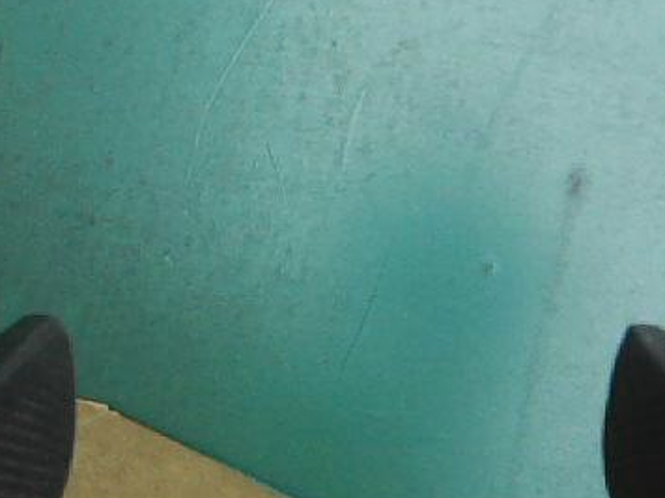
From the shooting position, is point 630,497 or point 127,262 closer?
point 630,497

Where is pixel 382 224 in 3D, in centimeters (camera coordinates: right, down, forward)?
(1.6, -0.8, 29.4)

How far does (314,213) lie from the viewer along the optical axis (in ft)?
0.972

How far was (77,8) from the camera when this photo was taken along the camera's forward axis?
30.0cm

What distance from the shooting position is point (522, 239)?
0.949 feet

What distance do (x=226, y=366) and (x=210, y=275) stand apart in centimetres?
3.0

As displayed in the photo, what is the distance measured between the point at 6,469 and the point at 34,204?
0.708ft

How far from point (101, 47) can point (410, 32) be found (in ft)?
0.334

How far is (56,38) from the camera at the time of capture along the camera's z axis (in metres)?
0.302

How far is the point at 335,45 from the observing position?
11.48 inches

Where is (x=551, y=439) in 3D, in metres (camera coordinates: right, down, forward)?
(0.067, 0.058, 0.293)

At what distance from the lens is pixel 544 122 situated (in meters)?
0.286

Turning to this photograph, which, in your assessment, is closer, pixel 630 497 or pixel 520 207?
pixel 630 497

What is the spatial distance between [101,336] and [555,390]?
0.145 m

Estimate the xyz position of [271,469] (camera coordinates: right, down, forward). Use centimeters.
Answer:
(-1.9, 6.9, 30.3)

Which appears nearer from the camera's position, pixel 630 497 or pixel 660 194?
pixel 630 497

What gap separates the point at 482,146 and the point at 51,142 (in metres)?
0.141

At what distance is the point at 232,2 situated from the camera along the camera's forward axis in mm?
295

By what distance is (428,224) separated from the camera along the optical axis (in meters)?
0.292

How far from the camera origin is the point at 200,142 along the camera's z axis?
299 mm
